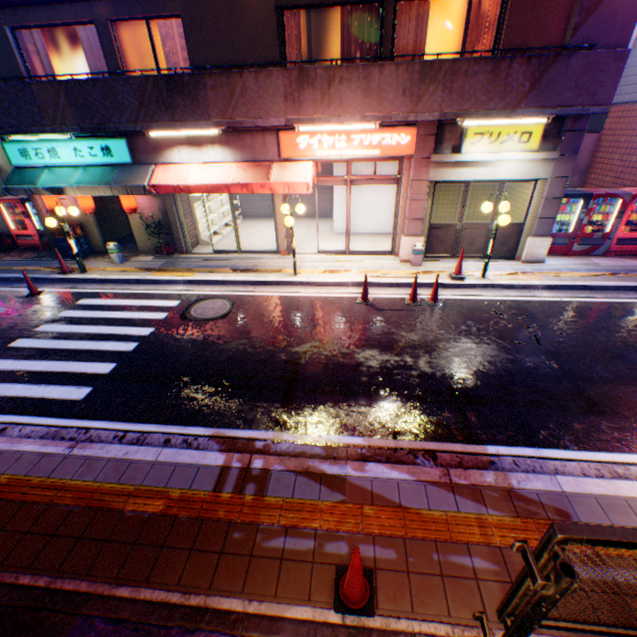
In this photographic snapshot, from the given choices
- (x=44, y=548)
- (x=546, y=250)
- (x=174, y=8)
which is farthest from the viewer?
(x=546, y=250)

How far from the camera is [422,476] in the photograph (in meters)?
4.29

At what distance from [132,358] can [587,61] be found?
12.4 m

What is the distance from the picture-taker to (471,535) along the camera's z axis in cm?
365

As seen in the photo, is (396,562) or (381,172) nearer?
(396,562)

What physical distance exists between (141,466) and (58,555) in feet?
3.88

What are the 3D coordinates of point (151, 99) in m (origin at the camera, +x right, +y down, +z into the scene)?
(-4.49, -5.92, 8.59)

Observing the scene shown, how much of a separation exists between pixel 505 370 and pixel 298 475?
464 cm

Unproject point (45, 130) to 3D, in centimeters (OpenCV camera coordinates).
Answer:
(-796, -547, 928)

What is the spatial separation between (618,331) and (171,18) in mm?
14111

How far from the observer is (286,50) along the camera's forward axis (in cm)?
892

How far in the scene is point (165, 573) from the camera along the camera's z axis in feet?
11.2

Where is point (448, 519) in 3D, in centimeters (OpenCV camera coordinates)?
(156, 240, 381)

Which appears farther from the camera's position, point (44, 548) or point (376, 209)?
point (376, 209)

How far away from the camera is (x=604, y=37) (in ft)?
23.6

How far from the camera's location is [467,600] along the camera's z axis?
3156 mm

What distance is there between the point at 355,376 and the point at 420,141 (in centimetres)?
728

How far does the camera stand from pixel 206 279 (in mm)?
10336

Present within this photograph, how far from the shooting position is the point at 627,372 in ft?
20.5

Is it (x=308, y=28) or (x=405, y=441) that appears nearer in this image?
(x=405, y=441)

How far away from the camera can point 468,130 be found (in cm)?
900

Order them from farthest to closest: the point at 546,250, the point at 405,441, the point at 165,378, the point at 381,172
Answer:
the point at 381,172
the point at 546,250
the point at 165,378
the point at 405,441

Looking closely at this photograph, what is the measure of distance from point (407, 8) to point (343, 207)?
21.1 ft
